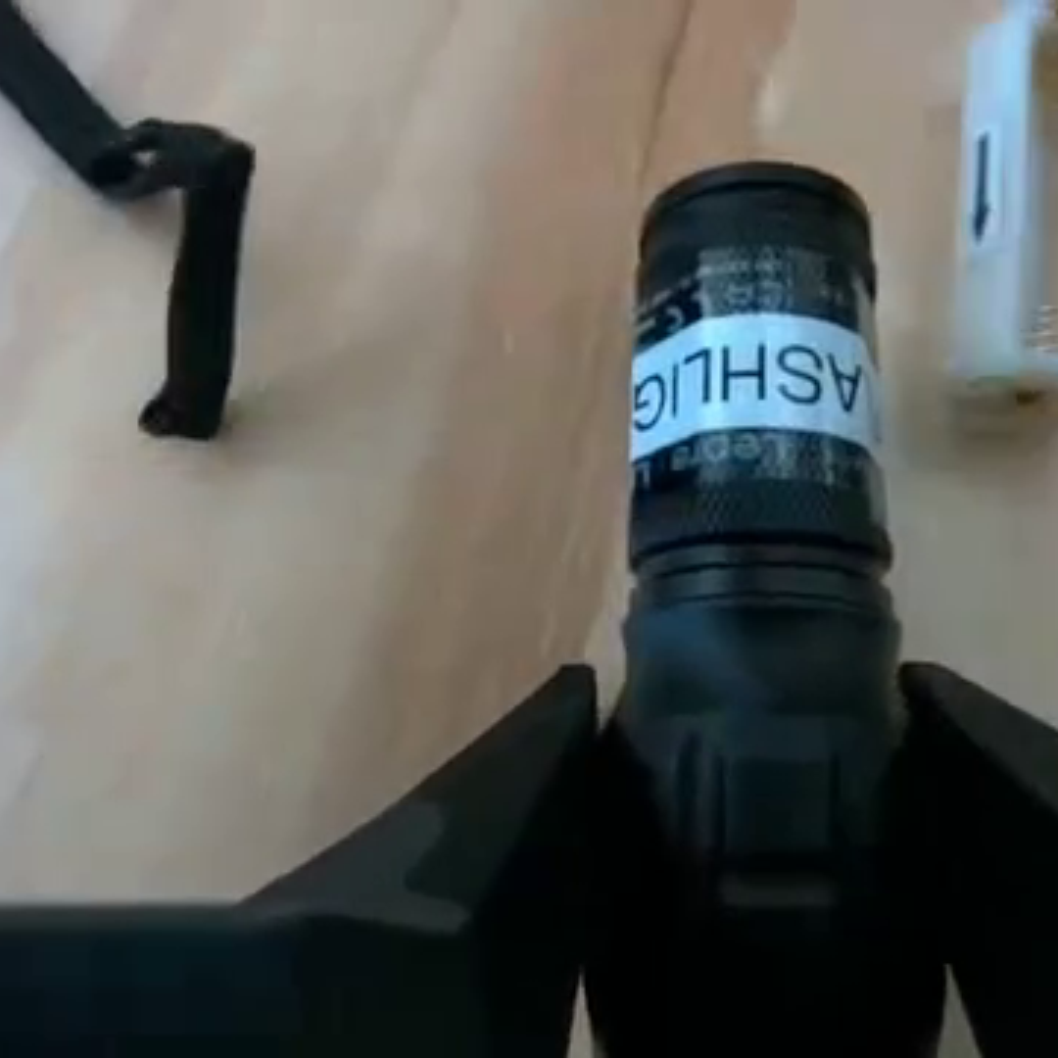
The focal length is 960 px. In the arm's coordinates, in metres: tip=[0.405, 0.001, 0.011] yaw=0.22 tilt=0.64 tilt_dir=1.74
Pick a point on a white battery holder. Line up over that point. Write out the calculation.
White battery holder: pixel (1030, 207)
Going straight down, the gripper lands at: (752, 703)
Error right in the picture ≈ 0.038 m
Error up in the picture ≈ 0.064 m
Picture right, in the arm's axes = (cos(yaw), sin(yaw)) = (cos(0.22), sin(0.22)) = (0.976, 0.218)
Picture up, in the arm's axes = (-sin(yaw), cos(yaw)) = (-0.218, 0.976)
Move = error right × picture right + error up × picture up = 0.038 × (0.976, 0.218) + 0.064 × (-0.218, 0.976) = (0.023, 0.071) m
New position = tip + move = (0.405, 0.001) + (0.023, 0.071) = (0.428, 0.072) m
Distance to move = √(0.023² + 0.071²) = 0.075 m
Lined up before the move (within 0.02 m)? 0.075 ≥ 0.02, so no
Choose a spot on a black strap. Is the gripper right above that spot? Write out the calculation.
Black strap: pixel (210, 260)
Going straight down, the gripper lands at: (752, 703)
Error right in the picture ≈ -0.069 m
Error up in the picture ≈ 0.055 m
Picture right, in the arm's axes = (cos(yaw), sin(yaw)) = (cos(0.22), sin(0.22)) = (0.976, 0.218)
Picture up, in the arm's axes = (-sin(yaw), cos(yaw)) = (-0.218, 0.976)
Move = error right × picture right + error up × picture up = -0.069 × (0.976, 0.218) + 0.055 × (-0.218, 0.976) = (-0.079, 0.039) m
New position = tip + move = (0.405, 0.001) + (-0.079, 0.039) = (0.326, 0.040) m
Distance to move = √((-0.079)² + 0.039²) = 0.088 m
Lined up (within 0.02 m)? 0.088 ≥ 0.02, so no
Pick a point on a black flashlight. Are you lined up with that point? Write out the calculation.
Black flashlight: pixel (753, 442)
Going straight down, the gripper lands at: (752, 703)
Error right in the picture ≈ -0.003 m
Error up in the picture ≈ 0.019 m
Picture right, in the arm's axes = (cos(yaw), sin(yaw)) = (cos(0.22), sin(0.22)) = (0.976, 0.218)
Picture up, in the arm's axes = (-sin(yaw), cos(yaw)) = (-0.218, 0.976)
Move = error right × picture right + error up × picture up = -0.003 × (0.976, 0.218) + 0.019 × (-0.218, 0.976) = (-0.007, 0.018) m
New position = tip + move = (0.405, 0.001) + (-0.007, 0.018) = (0.398, 0.019) m
Distance to move = √((-0.007)² + 0.018²) = 0.019 m
Lined up (within 0.02 m)? 0.019 < 0.02, so yes
